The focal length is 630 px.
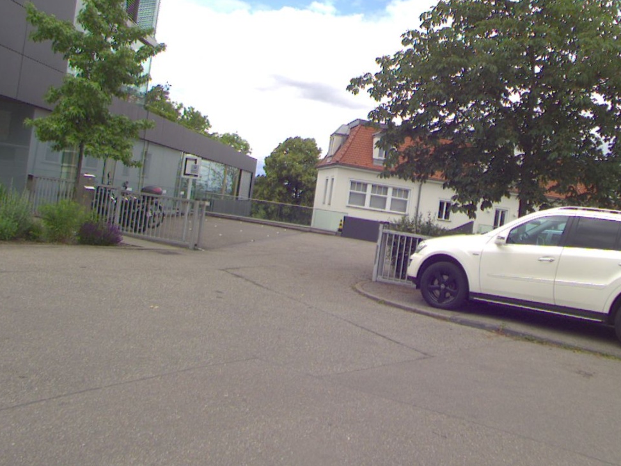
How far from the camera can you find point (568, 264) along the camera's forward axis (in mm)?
8601

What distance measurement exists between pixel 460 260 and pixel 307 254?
29.3 ft

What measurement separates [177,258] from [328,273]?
320 cm

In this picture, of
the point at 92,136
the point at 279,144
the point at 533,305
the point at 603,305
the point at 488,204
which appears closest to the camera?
the point at 603,305

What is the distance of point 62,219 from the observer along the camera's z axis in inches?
479

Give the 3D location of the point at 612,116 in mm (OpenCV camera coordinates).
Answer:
(6144, -2282, 12249)

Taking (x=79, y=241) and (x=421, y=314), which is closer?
(x=421, y=314)

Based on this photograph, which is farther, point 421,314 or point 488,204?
point 488,204

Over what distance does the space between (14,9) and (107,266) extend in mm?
8465

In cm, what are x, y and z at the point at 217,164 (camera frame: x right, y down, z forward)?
(-542, -393, 3771)

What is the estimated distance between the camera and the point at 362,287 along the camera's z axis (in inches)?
456

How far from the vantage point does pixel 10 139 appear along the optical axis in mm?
17224

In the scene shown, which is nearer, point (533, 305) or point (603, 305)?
point (603, 305)

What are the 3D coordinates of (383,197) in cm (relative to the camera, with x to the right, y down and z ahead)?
(474, -220, 4006)

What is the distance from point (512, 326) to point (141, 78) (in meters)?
9.48

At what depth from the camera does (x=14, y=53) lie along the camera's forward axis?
1558 cm

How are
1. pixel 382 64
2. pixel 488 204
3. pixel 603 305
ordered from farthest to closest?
pixel 382 64 → pixel 488 204 → pixel 603 305

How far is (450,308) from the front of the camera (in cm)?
950

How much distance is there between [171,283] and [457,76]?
277 inches

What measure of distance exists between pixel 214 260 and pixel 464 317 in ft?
20.0

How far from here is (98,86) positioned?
12217 mm

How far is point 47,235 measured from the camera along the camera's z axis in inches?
480

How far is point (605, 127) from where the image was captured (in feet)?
38.1
